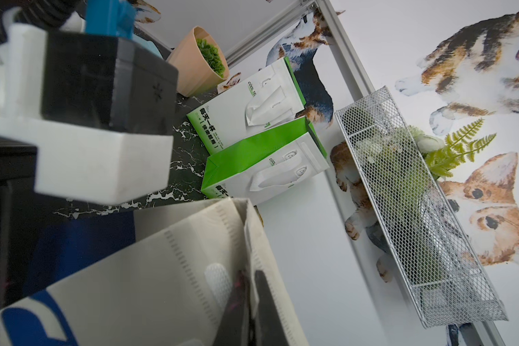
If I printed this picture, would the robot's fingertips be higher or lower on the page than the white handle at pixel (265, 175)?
Lower.
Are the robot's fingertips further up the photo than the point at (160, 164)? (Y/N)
N.
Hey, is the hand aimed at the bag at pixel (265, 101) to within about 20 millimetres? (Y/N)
N.
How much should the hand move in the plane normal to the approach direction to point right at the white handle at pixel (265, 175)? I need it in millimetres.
right 22 / down 155
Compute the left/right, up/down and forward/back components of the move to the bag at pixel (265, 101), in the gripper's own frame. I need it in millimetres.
right 24 / down 46 / forward 440
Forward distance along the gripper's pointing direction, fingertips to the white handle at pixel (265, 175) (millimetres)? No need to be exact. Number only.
326
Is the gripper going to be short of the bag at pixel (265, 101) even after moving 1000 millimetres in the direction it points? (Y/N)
N.
